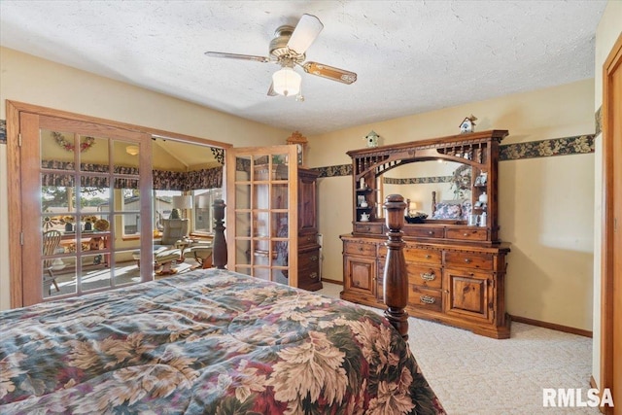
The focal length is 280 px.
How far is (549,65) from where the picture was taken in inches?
92.7

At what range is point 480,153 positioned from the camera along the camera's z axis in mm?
2934

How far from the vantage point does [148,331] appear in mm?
1023

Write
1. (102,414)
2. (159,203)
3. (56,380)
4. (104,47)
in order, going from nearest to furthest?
1. (102,414)
2. (56,380)
3. (104,47)
4. (159,203)

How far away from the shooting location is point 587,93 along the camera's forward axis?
8.59 ft

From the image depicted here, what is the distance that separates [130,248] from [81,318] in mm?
1808

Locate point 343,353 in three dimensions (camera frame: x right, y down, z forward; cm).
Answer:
(11, 50, 96)

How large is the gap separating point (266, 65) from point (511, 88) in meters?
2.47

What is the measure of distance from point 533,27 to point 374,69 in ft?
3.58

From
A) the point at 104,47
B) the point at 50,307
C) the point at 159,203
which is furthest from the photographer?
the point at 159,203

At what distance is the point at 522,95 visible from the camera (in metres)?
2.92

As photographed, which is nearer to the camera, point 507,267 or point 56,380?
point 56,380

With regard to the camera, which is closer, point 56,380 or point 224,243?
point 56,380

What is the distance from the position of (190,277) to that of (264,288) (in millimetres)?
581

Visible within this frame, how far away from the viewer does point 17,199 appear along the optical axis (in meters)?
2.12

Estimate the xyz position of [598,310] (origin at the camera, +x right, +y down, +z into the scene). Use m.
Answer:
(1.82, 0.65, 1.76)

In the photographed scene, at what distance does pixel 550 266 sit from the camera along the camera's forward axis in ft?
9.14

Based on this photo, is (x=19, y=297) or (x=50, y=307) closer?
(x=50, y=307)

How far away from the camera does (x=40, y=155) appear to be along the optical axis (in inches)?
88.7

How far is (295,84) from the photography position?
5.98 feet

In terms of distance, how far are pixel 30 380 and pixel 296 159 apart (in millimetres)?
2945

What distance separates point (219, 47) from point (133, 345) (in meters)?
2.04

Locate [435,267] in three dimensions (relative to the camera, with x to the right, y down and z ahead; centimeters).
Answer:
(131, 63, 291)
